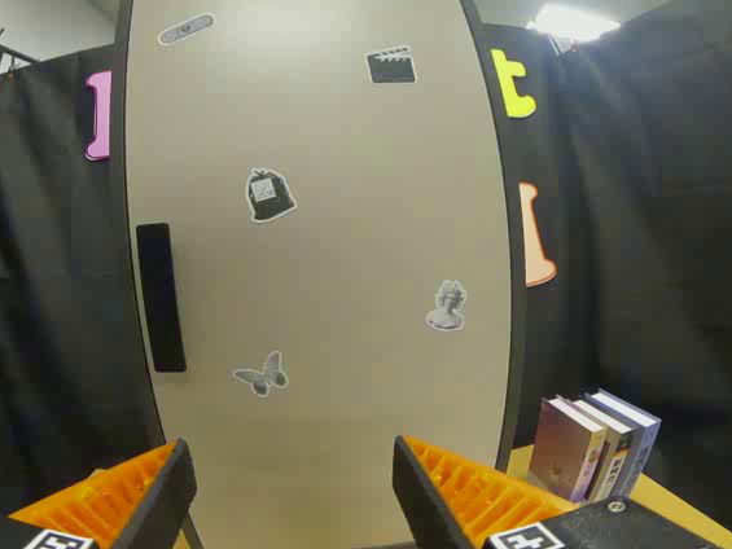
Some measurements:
Any dark vertical handle in view? yes
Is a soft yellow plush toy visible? no
depth of the tall beige cabinet at (316, 260)
Write N/A for anything that's not in the picture. 0.349 meters
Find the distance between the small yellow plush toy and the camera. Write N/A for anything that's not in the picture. N/A
What's the distance from my viewpoint to the spot at (180, 413)? 0.341 meters
